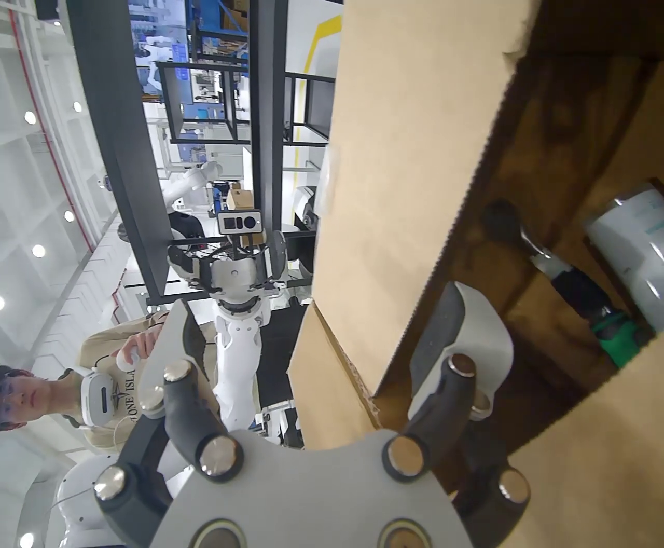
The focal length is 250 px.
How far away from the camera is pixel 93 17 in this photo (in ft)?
1.227

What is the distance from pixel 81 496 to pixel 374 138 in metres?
0.635

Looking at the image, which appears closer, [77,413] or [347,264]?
[347,264]

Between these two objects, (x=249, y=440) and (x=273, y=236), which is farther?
(x=273, y=236)

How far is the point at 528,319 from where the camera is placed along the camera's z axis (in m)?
0.195

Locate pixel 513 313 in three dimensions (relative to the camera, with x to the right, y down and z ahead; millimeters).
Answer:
(159, 35, 204)

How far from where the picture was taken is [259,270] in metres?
0.323

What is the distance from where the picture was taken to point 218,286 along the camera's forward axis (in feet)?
1.041

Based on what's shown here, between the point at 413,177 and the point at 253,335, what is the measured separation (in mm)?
418

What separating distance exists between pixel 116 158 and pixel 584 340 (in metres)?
0.724

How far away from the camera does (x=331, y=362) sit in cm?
19.9

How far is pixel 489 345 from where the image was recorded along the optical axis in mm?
73

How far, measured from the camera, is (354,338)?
0.175 meters

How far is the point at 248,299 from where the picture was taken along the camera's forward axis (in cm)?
37.6

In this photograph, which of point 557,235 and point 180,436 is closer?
point 180,436

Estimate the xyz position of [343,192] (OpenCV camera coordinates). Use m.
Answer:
(0.012, -0.051, 0.163)

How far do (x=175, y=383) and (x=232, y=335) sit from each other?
0.397 metres
